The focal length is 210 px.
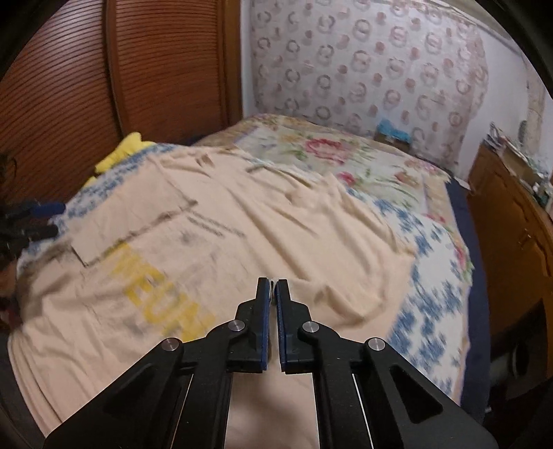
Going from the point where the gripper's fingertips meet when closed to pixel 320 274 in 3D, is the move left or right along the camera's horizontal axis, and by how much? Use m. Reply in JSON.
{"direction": "right", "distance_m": 0.046}

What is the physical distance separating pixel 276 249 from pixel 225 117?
133.6 centimetres

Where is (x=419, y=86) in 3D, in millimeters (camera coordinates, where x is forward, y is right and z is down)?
(1158, 1258, -1209)

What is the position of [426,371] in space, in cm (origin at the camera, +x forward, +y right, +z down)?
(12.4, 14.5, 13.2)

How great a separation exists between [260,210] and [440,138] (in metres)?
2.010

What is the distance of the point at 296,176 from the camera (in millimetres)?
320

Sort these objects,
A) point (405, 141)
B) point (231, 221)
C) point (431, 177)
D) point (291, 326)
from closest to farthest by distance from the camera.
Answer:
point (291, 326), point (231, 221), point (431, 177), point (405, 141)

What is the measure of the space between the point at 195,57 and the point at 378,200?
1184 millimetres

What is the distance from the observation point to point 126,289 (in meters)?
0.183

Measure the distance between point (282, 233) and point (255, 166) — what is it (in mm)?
163

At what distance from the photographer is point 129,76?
582 millimetres

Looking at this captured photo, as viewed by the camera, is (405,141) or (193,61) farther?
(405,141)

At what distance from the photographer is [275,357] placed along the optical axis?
0.475ft

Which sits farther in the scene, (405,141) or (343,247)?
(405,141)

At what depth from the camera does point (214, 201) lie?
0.283m

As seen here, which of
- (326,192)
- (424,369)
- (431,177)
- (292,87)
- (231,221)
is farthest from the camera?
(292,87)

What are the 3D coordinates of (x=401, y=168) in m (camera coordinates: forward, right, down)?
(0.954, 0.700, -0.323)

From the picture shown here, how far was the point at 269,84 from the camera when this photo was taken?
1827mm

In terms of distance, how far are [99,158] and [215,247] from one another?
0.883 m

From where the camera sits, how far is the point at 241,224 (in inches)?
9.89

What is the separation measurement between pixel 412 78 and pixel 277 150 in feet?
4.795

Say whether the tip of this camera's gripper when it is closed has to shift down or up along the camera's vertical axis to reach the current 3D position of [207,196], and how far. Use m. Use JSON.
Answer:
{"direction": "up", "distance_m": 0.082}

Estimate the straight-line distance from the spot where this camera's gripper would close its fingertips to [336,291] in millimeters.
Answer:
83

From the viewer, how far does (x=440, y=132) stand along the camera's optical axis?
1.288m

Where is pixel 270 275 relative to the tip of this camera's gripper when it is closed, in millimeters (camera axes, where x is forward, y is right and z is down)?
(72, -2, 8)

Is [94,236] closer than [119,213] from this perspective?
Yes

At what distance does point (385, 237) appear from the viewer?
0.756 ft
